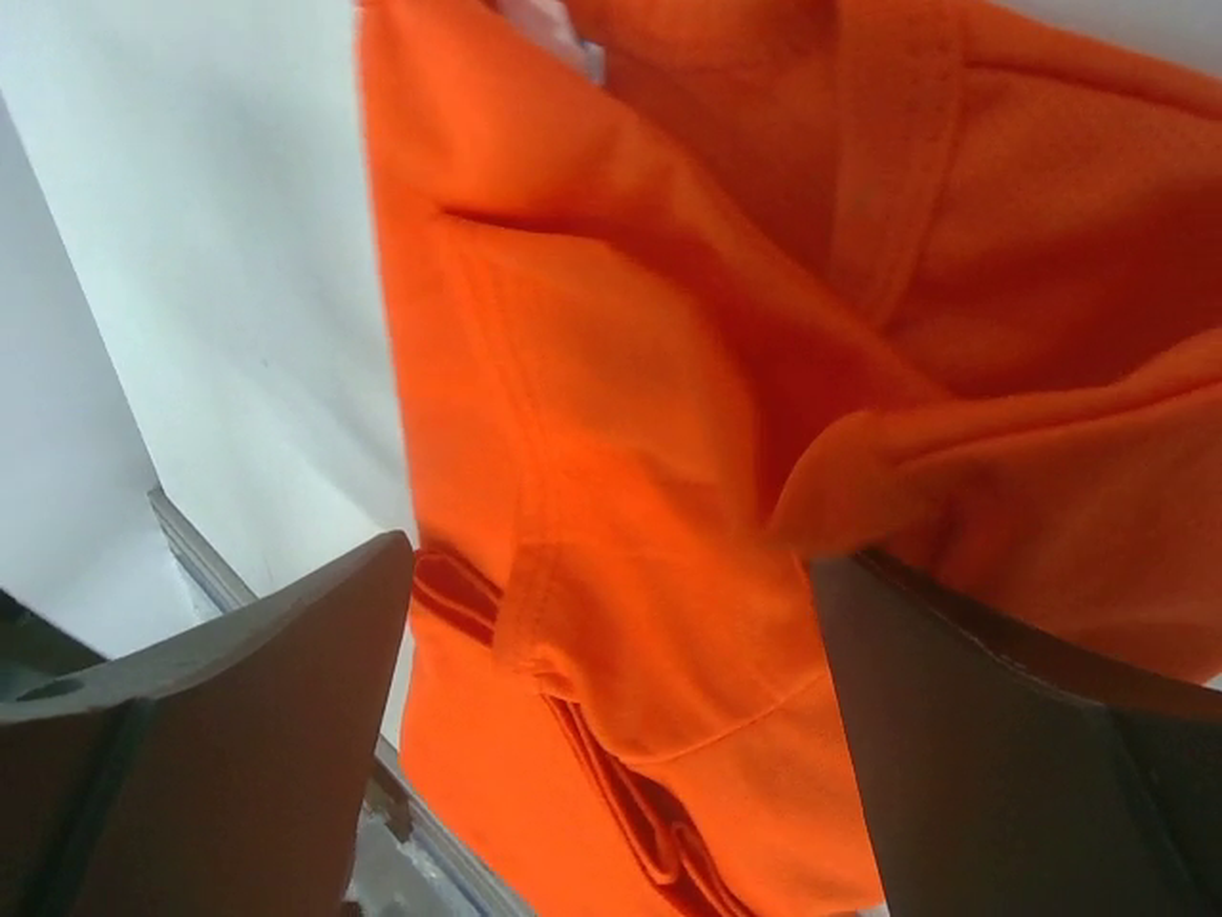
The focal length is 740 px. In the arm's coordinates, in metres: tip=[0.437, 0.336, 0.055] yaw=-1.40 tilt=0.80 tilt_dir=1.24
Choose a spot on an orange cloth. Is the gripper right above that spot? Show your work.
Orange cloth: pixel (860, 276)
Where the gripper would land: (677, 497)
Offset right in the picture ~ 0.030 m
Offset up in the picture ~ 0.054 m
Picture right, in the arm's axes = (cos(yaw), sin(yaw)) = (cos(-1.40), sin(-1.40)) = (0.170, -0.985)
Picture up, in the arm's axes = (-sin(yaw), cos(yaw)) = (0.985, 0.170)
Move = offset right * picture right + offset up * picture up = 0.030 * (0.170, -0.985) + 0.054 * (0.985, 0.170) = (0.058, -0.020) m
New position = tip + move = (0.437, 0.336) + (0.058, -0.020) = (0.495, 0.316) m
Length of the move = sqrt(0.058**2 + (-0.020)**2) = 0.061 m
Lined up (within 0.02 m)? 0.061 >= 0.02, so no
